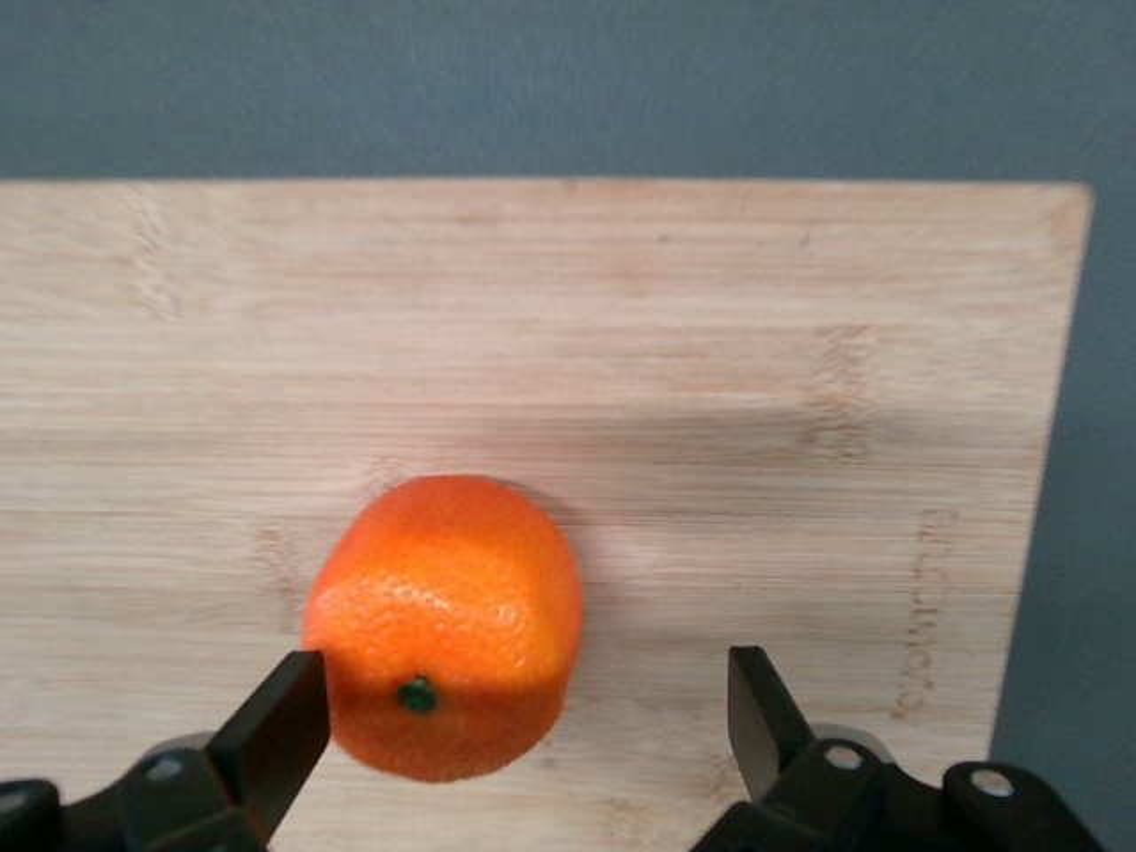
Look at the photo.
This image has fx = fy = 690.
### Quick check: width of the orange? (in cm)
6.3 centimeters

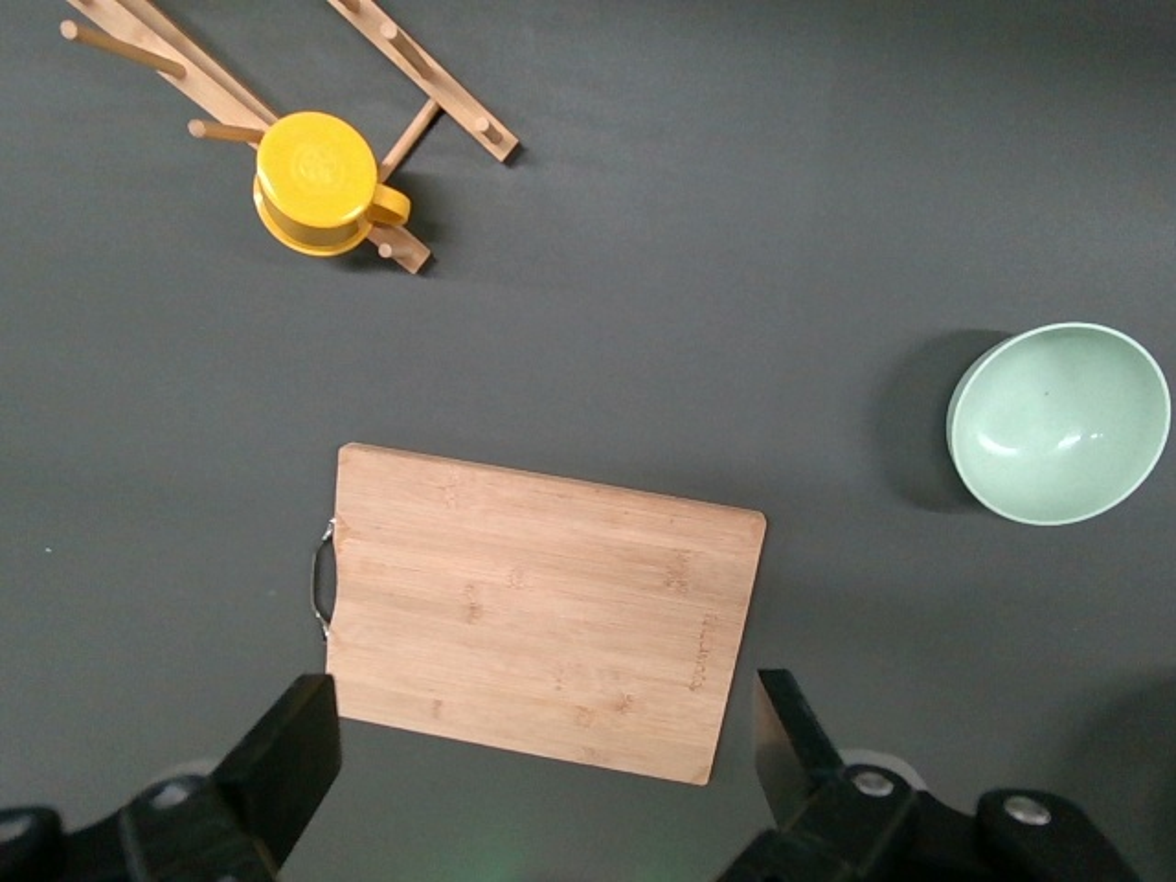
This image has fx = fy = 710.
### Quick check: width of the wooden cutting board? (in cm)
32.6 centimeters

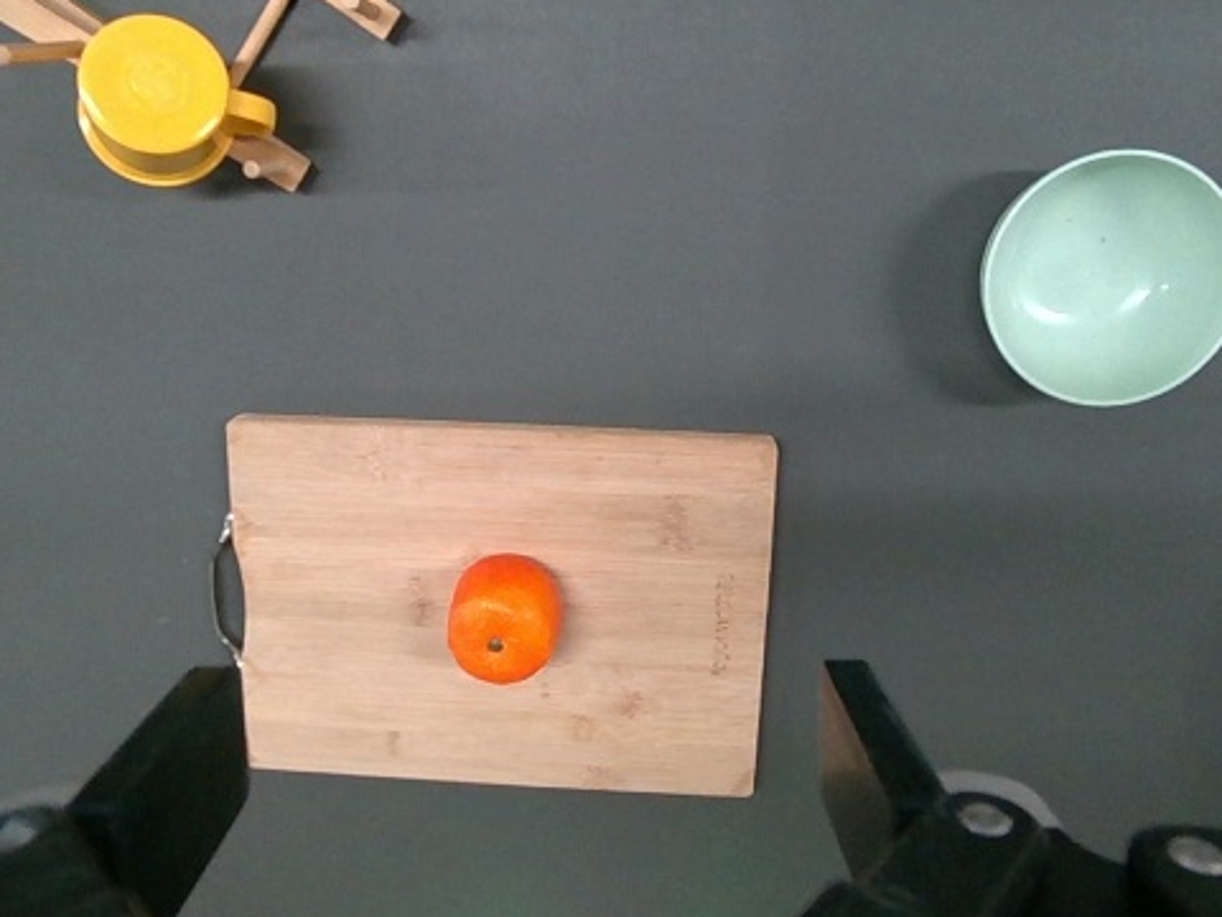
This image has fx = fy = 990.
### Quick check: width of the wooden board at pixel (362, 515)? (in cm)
32.4 centimeters

